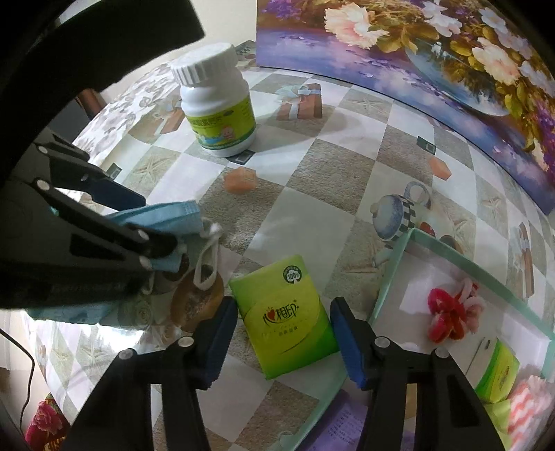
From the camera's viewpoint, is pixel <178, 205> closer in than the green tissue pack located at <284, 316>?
nope
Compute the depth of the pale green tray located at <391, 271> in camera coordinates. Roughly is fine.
about 12 cm
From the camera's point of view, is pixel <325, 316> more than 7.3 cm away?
yep
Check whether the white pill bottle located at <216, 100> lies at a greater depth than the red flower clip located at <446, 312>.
yep
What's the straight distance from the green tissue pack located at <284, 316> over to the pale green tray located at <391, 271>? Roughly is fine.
about 7 cm
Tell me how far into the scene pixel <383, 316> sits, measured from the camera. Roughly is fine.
about 13 cm
